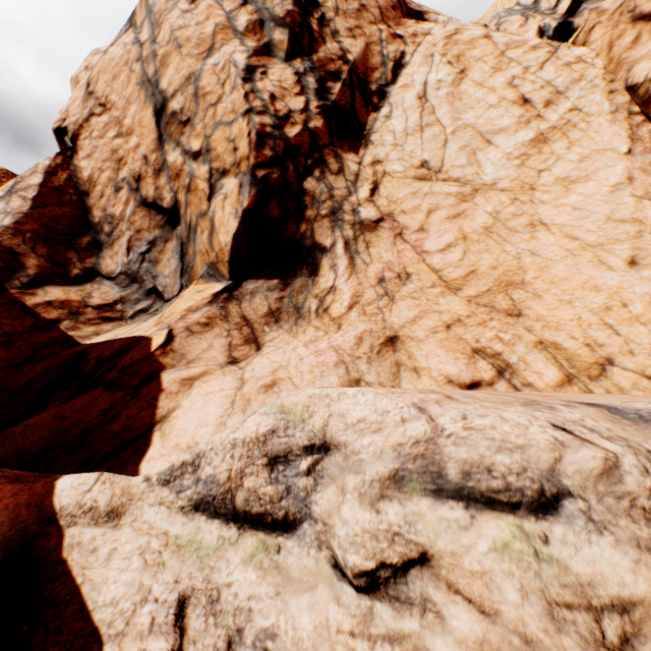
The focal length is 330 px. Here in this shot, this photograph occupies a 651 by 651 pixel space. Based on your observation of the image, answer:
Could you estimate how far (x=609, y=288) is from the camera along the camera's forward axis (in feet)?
25.6

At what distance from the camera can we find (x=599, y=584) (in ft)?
7.81

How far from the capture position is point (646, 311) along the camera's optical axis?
7301mm

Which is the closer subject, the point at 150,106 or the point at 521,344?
the point at 521,344

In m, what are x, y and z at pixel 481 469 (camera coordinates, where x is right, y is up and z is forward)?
(1.42, -1.31, 2.97)

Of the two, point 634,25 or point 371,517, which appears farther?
point 634,25

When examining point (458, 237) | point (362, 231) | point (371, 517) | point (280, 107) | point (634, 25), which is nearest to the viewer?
point (371, 517)

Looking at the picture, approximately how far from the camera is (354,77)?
518 inches

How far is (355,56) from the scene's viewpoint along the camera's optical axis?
43.4 ft

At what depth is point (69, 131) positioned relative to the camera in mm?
15586

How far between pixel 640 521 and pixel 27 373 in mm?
13299

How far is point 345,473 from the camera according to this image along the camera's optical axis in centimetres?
388

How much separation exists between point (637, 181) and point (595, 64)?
6.43m

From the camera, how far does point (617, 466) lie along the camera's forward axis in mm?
2615

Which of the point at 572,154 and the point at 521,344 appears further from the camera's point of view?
the point at 572,154

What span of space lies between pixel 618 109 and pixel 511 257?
7678 millimetres

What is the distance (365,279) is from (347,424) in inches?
246

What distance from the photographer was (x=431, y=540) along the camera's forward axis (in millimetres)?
2904

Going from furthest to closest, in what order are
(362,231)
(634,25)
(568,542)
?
(634,25) > (362,231) > (568,542)

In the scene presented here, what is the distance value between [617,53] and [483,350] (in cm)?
1503

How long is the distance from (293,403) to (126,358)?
5735 mm

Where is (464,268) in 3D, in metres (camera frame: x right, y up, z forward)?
(3.90, 1.62, 9.15)

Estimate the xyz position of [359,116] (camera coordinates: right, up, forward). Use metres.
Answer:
(1.38, 8.44, 13.14)
